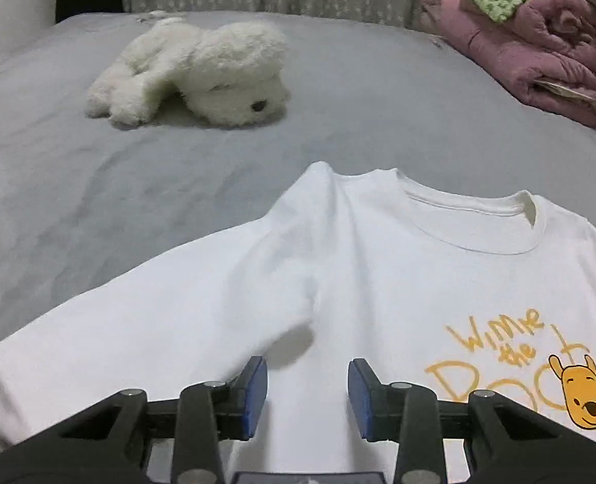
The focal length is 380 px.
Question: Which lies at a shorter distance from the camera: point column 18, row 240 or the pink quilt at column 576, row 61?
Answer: point column 18, row 240

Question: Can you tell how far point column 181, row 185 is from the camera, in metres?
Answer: approximately 0.319m

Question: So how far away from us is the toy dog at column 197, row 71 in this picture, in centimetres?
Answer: approximately 37.9cm

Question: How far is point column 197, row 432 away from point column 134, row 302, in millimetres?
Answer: approximately 162mm

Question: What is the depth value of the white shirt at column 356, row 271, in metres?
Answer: approximately 0.245m

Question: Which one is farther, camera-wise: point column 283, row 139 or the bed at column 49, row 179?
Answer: point column 283, row 139

